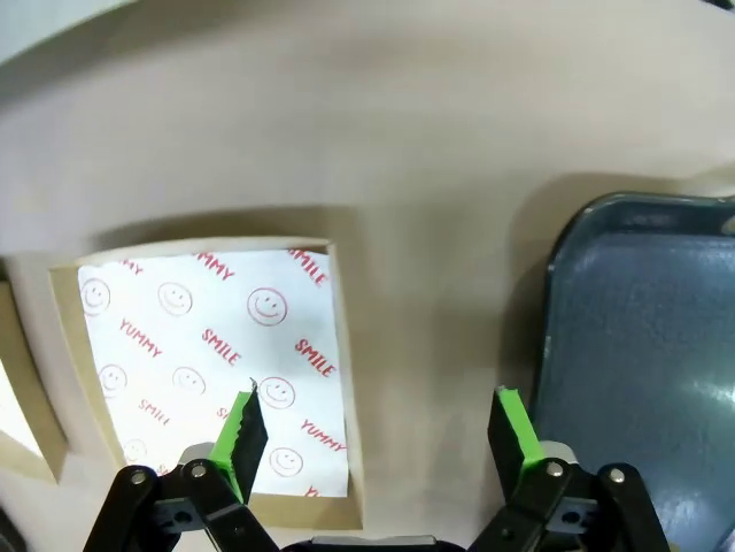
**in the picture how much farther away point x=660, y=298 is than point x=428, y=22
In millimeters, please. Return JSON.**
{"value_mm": 24}

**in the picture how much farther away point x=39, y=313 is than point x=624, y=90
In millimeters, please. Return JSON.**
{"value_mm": 50}

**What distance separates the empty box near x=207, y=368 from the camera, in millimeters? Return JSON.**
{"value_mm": 187}

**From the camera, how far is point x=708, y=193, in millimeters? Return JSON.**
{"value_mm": 148}

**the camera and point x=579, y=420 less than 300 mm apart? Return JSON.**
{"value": true}

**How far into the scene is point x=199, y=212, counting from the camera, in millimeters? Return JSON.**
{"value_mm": 165}

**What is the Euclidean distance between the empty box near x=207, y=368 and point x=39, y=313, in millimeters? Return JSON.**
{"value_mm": 116}

